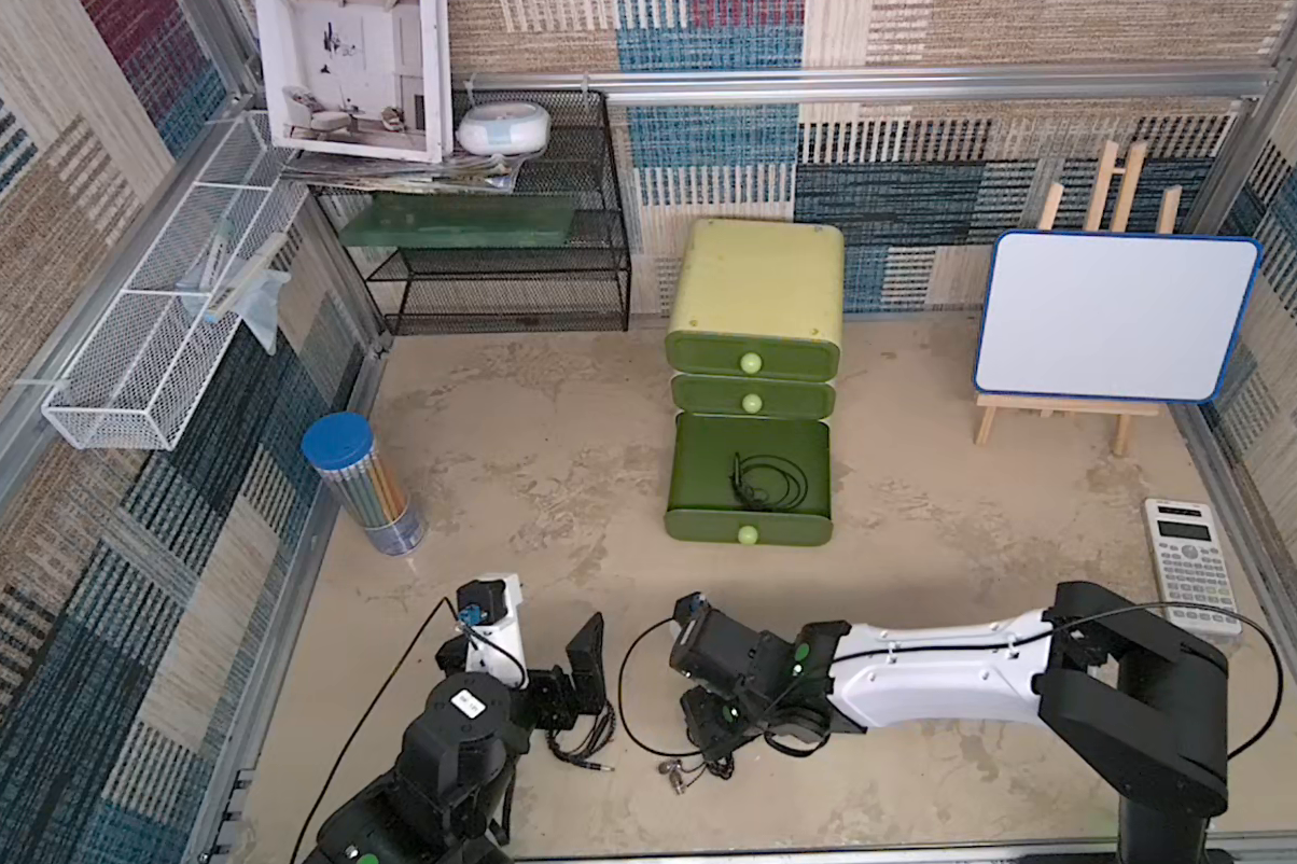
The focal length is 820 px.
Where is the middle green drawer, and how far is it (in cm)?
(715, 393), 98.3 cm
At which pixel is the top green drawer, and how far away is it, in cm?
(713, 356), 92.3 cm
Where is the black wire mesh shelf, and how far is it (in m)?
(518, 240), 0.955 m
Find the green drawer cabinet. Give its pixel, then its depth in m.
(752, 342), 0.925 m
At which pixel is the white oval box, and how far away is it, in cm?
(506, 126), 87.7 cm
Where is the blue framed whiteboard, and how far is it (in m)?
(1078, 314), 0.986 m
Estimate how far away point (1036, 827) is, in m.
0.80
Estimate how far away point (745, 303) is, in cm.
95.0
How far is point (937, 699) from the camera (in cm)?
55.3
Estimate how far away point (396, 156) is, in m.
0.85
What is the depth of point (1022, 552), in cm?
98.7
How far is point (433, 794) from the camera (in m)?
0.55
